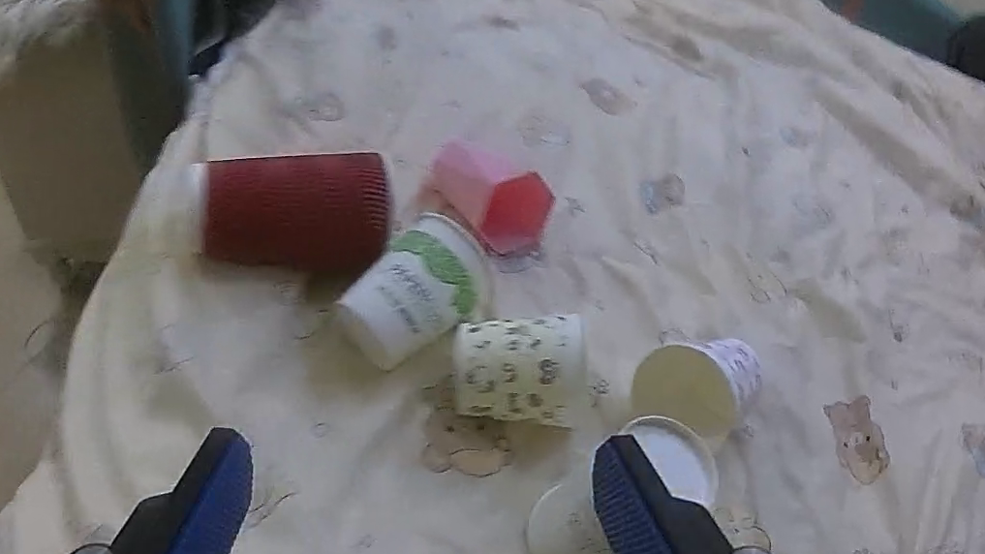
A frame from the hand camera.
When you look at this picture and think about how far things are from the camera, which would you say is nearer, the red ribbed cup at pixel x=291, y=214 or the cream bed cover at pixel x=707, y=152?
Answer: red ribbed cup
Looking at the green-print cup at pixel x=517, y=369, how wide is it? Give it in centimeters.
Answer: 7.2
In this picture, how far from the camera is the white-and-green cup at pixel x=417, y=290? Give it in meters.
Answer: 0.347
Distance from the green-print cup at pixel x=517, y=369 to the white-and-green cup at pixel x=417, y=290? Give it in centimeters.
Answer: 7.6
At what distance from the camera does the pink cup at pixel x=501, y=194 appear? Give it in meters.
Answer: 0.422
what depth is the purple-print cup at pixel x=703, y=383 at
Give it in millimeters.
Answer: 301
